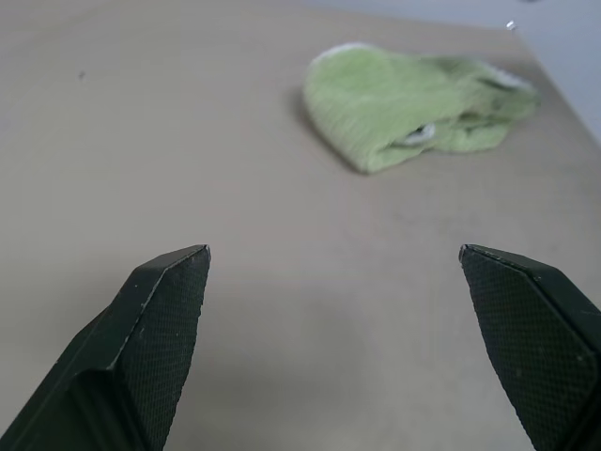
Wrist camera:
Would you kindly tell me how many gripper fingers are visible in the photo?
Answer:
Two fingers
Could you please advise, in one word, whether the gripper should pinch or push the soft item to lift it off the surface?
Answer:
Pinch
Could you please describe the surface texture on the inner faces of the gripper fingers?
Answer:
A fine grid-like texture
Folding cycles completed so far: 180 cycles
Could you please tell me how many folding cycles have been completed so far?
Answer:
So far, 180 cycles have been completed.
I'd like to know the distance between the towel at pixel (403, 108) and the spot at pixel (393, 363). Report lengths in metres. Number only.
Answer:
0.180
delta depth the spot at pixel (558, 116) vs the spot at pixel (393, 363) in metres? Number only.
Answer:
0.199
